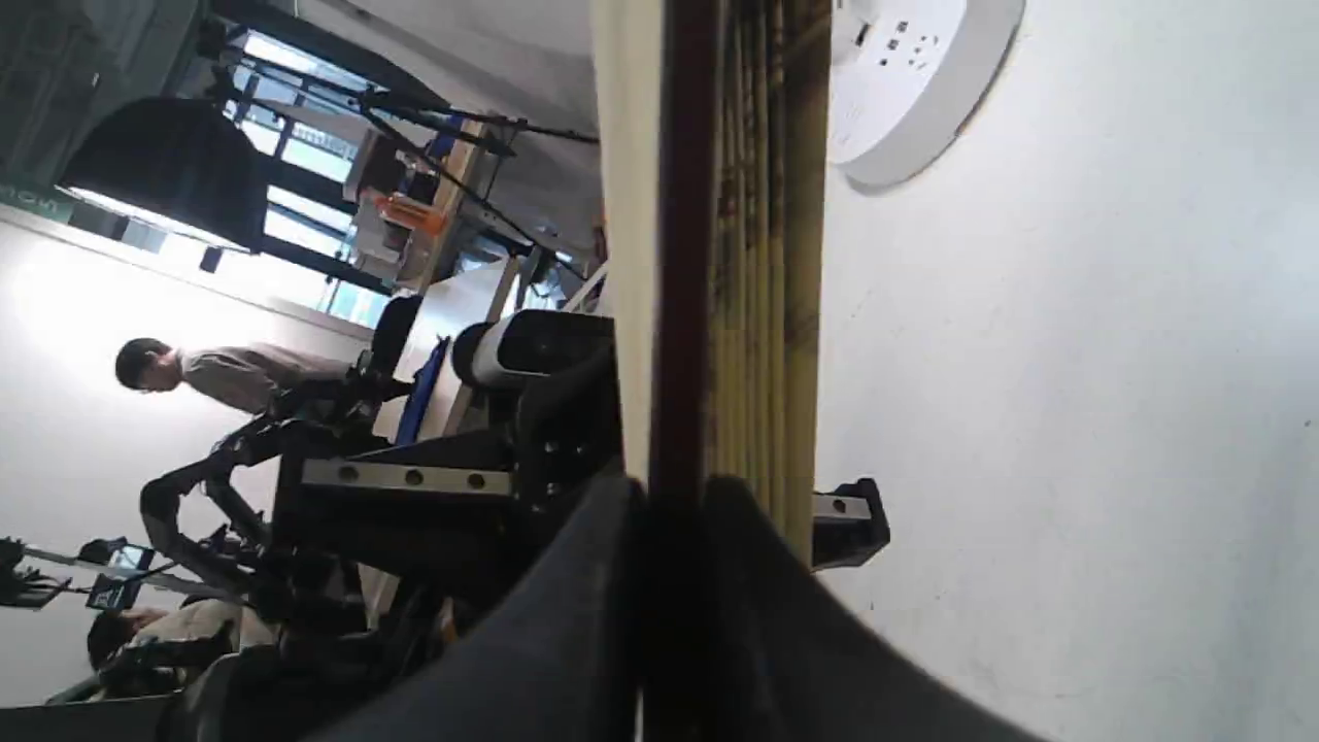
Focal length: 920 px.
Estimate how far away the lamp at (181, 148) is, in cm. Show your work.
Actual size ~ 49.1 cm
Opposite edges: (155, 226), (199, 100)
Apparent size = sqrt((199 - 155)**2 + (226 - 100)**2) = 133 px
Distance = focal length * actual size / apparent size = 920 * 49.1 / 133 = 339.6 cm
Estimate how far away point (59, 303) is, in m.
3.431
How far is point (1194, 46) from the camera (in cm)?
34.3
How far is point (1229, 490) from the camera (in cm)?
27.6
